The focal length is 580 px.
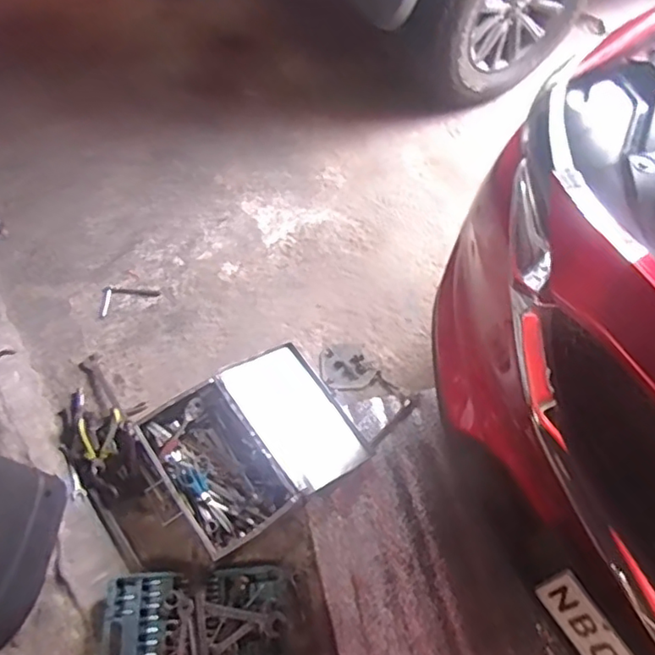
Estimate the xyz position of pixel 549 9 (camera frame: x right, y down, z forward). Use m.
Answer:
(0.816, -1.167, 2.147)

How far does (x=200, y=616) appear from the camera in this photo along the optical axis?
1294mm

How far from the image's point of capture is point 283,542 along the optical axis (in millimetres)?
1422

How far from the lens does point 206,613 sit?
130.4 cm

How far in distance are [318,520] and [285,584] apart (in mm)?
167

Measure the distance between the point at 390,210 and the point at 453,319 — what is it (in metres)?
0.733

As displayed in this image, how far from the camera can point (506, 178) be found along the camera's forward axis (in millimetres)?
1063

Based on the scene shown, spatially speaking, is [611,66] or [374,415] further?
[374,415]

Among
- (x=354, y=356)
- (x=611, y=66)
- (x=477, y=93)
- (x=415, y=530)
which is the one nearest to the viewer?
(x=611, y=66)

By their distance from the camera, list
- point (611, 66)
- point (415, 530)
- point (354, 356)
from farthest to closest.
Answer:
point (354, 356) > point (415, 530) > point (611, 66)

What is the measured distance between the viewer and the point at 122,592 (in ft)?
4.191

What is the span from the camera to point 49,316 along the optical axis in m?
1.700

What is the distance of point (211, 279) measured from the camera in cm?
178.7

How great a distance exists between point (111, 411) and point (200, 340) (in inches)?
12.19

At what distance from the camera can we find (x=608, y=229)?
761mm

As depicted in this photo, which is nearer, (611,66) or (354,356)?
(611,66)

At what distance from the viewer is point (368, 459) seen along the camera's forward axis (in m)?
1.524

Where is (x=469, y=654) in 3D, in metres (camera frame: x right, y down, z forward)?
(0.324, 0.748, 1.336)

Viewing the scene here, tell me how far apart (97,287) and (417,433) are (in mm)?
1034

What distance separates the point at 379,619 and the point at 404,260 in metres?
1.052

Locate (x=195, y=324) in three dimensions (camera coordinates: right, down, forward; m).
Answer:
(-0.386, -0.009, 1.714)

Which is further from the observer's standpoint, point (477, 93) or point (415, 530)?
point (477, 93)

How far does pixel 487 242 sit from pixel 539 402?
0.517 m
